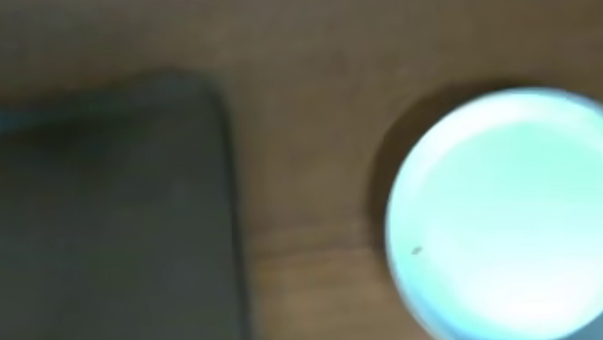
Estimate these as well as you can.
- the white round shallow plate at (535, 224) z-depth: 38.5 centimeters
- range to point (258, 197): 43.5 centimeters
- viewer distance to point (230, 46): 46.8 centimeters
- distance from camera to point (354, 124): 43.3 centimeters
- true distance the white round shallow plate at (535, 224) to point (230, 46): 27.4 centimeters
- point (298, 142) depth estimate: 43.9 centimeters
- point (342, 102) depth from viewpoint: 43.9 centimeters
